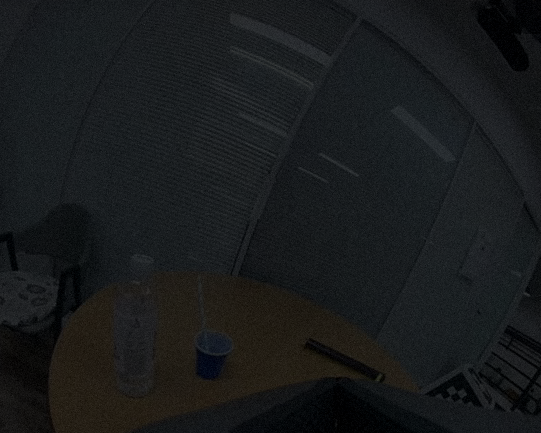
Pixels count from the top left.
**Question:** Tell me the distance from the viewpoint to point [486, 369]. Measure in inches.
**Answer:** 55.2 in

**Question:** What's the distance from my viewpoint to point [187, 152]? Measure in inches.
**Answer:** 43.1 in

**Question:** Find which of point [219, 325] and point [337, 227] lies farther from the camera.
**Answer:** point [337, 227]

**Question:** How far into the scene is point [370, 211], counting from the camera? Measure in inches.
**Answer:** 45.6 in

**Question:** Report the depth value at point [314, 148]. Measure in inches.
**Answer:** 44.2 in

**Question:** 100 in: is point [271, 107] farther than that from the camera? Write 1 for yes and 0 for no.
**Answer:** 0

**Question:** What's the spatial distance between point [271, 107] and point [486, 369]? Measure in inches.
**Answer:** 152.8 in

